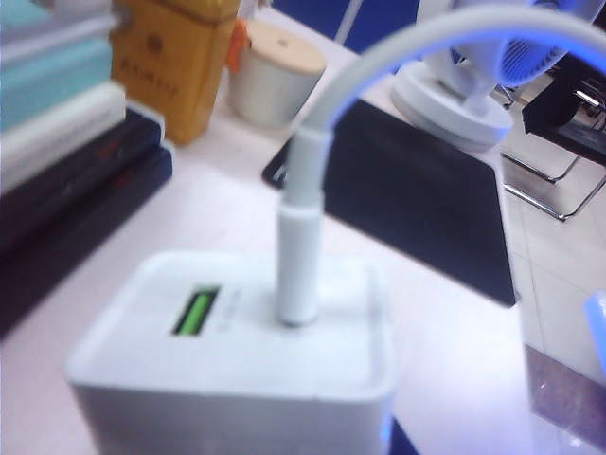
How far off is pixel column 8, row 94 from whoever took this picture? 8 in
Pixel column 549, row 102 — depth? 101 in
What's the range from the camera to pixel column 432, row 200? 20 in
Seen from the camera, which is farther off, pixel column 578, row 341 or pixel column 498, row 72? pixel column 578, row 341
Work out how far pixel column 568, row 227 is from the camera's viewpoint. 112 in
